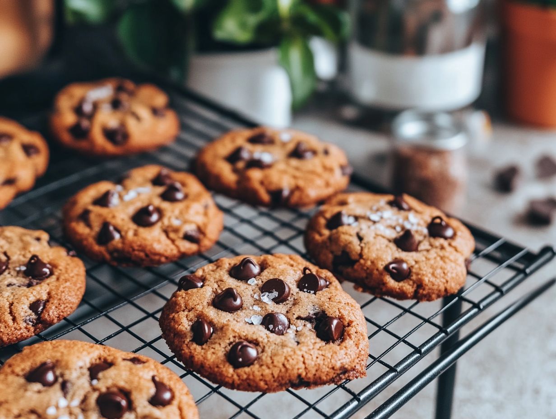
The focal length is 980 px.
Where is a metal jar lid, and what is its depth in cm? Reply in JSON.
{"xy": [428, 131], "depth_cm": 68.3}
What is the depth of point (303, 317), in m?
0.44
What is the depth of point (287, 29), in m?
0.62
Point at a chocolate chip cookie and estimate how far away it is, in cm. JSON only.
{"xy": [265, 324], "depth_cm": 43.5}
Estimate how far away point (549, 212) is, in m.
0.67
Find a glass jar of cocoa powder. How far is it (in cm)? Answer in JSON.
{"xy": [429, 158], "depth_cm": 65.5}
